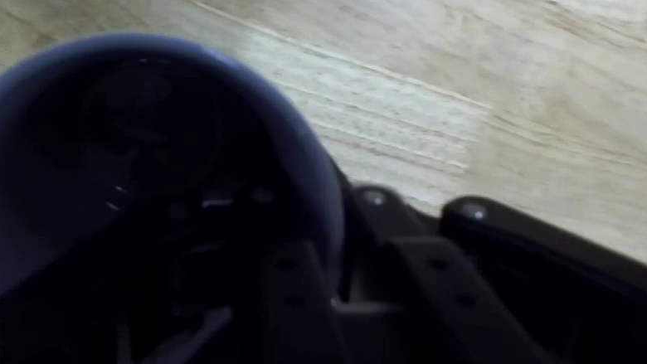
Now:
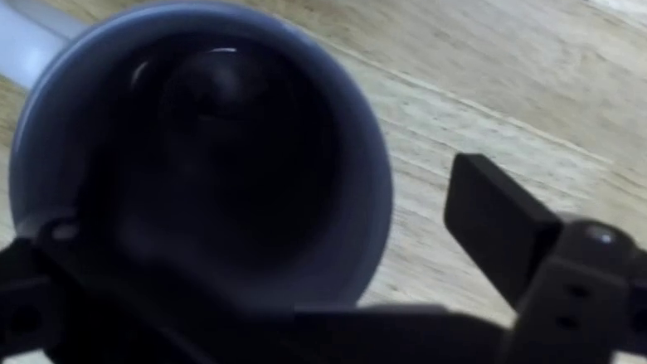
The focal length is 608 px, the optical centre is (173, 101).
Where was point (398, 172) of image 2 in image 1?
[322, 140]
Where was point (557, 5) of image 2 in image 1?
out of view
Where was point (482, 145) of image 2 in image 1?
[387, 104]
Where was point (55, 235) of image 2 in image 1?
on the gripper
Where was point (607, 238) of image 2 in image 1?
on the gripper
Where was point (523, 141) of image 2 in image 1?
[421, 96]
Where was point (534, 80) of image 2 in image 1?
[426, 42]
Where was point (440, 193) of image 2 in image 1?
[355, 151]
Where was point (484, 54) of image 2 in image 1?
[383, 22]
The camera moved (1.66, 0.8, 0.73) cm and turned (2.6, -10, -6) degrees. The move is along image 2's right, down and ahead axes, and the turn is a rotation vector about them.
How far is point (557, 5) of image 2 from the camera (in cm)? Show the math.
In image 1: out of view, so can't triangulate
Depth ≈ 23.2 cm
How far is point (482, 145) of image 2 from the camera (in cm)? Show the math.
In image 1: (387, 104)
Lens distortion: small
With the camera's turn undone = (387, 104) rotated by (-2.6, 10, 6) degrees = (513, 163)
Shift in x = 513 - 482 = 31 px
Pixels from centre = 513 - 173 = 340 px
Depth = (focal length · move right - pixels from centre · move ahead) / shift = (608 · 1.66 - 340 · 0.73) / 31 = (1009.28 - 248.2) / 31 = 761.08 / 31 = 24.6 cm
